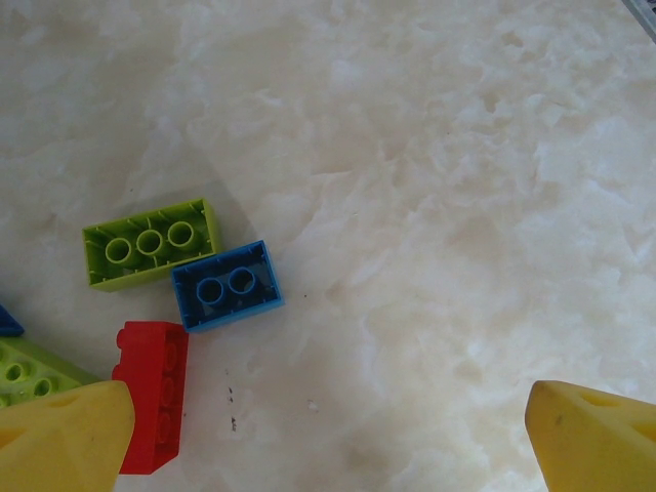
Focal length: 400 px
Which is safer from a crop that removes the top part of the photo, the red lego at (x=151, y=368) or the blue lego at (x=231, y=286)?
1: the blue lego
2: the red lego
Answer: 2
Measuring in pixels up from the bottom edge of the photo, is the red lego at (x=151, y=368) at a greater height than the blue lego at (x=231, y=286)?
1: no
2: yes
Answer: 1
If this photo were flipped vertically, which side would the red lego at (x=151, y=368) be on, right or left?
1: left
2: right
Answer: 1
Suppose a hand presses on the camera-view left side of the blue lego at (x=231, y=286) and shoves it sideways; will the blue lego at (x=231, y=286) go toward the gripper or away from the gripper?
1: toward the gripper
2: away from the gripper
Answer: 1
